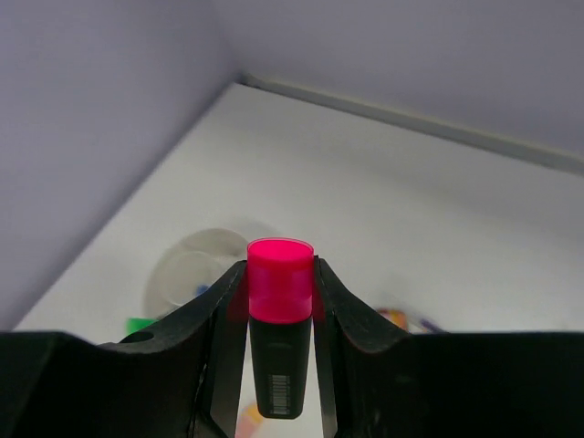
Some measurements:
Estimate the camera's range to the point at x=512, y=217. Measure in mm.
It's roughly 435 mm from the lens.
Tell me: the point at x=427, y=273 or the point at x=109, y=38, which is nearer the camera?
I'd say the point at x=427, y=273.
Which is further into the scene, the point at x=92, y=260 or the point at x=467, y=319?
It would be the point at x=92, y=260.
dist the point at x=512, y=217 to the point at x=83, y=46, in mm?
approx 624 mm
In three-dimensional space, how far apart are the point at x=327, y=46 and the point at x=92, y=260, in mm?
~512 mm
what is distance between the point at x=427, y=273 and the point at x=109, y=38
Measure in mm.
It comes to 561 mm.
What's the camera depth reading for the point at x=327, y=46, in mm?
Depth: 567 mm.
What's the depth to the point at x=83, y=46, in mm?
Approximately 512 mm.
